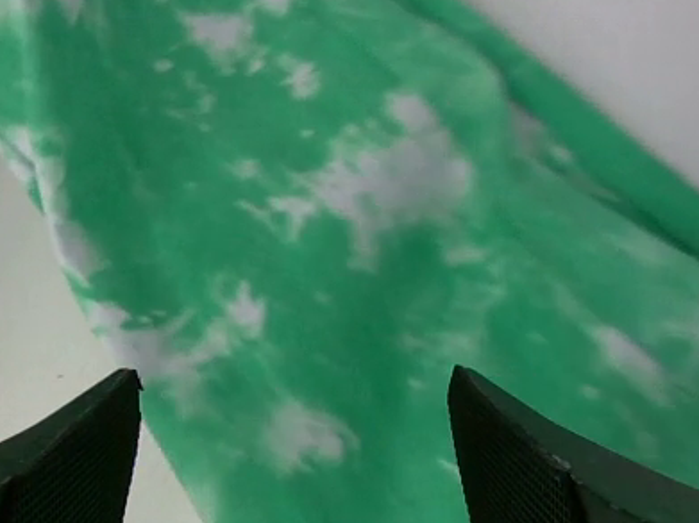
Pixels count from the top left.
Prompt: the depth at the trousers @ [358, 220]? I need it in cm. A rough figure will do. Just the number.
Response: 25

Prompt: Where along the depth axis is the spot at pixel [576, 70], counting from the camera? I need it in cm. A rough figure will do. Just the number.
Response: 27

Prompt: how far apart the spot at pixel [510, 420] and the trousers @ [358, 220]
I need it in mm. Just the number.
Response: 144

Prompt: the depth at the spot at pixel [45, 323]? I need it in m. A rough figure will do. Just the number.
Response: 0.33

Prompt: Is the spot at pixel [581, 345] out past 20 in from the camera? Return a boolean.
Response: false

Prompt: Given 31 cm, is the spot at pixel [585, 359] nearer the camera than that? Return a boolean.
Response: true

